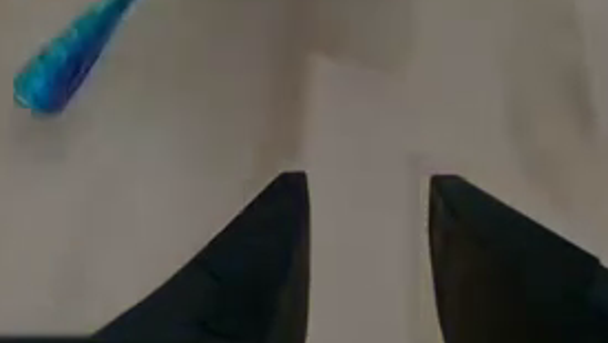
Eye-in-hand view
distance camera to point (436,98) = 30.0 cm
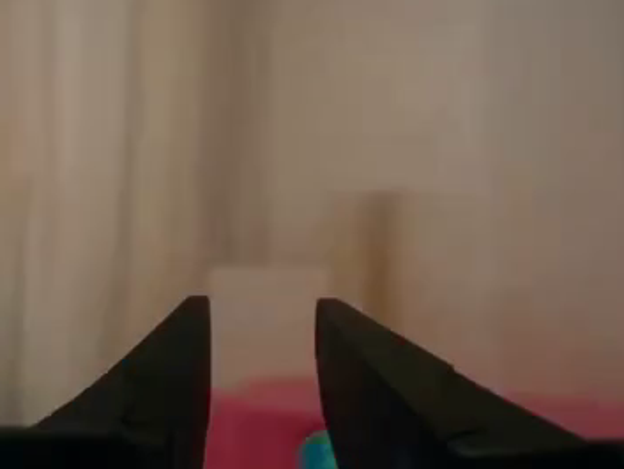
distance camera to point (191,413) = 6.8 cm
